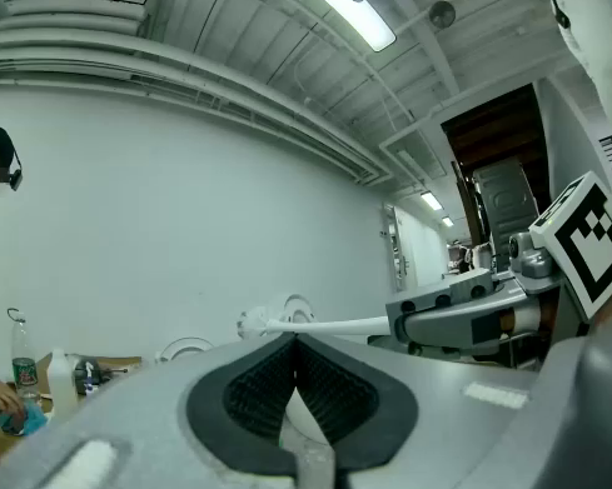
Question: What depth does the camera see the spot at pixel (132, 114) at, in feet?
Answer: 3.0 feet.

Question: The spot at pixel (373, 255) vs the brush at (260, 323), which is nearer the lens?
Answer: The brush at (260, 323).

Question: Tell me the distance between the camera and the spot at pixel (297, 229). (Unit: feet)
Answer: 5.7 feet.

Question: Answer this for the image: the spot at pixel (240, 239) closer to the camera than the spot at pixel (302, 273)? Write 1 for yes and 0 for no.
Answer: 1

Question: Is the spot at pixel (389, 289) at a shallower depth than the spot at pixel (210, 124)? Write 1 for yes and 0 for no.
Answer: 0

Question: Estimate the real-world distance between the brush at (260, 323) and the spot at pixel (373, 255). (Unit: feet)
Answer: 8.2 feet.

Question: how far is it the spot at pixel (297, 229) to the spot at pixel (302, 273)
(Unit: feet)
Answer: 1.3 feet.

